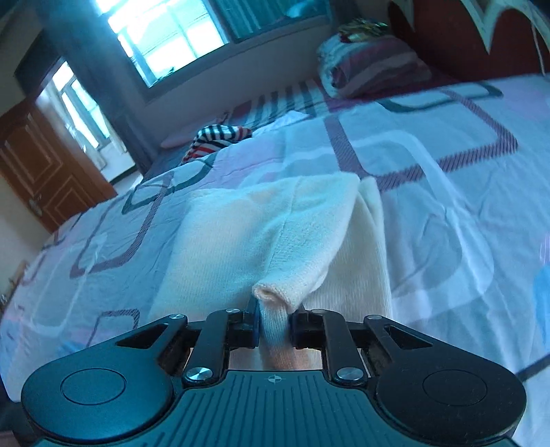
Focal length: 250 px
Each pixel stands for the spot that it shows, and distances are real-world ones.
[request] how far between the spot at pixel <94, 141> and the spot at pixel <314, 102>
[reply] About 4124 millimetres
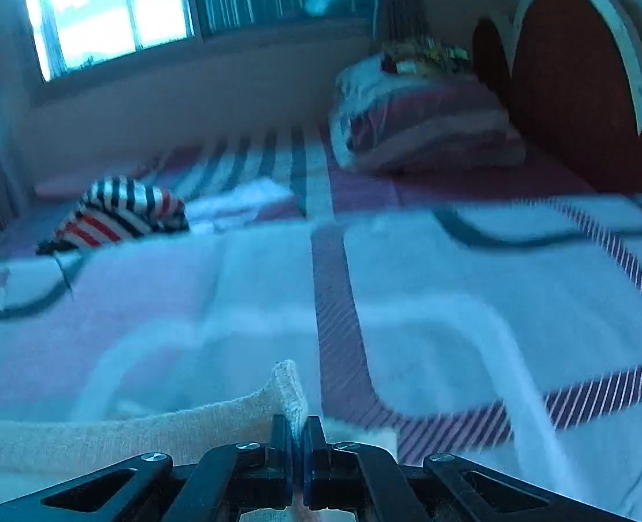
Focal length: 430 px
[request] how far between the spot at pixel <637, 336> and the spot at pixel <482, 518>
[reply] About 225 millimetres
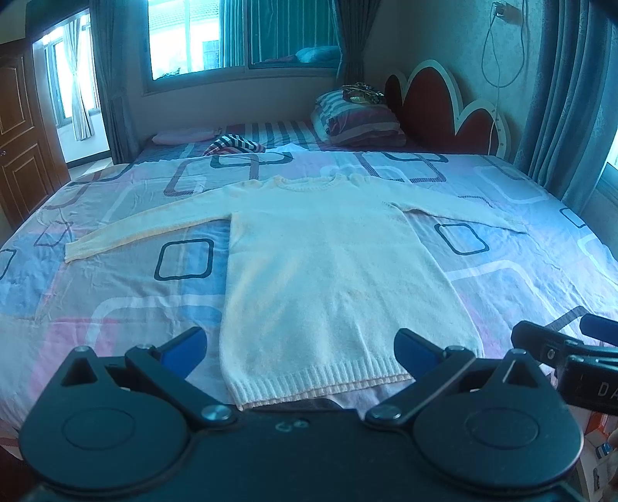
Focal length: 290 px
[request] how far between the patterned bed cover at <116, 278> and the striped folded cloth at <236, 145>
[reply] About 1002 millimetres
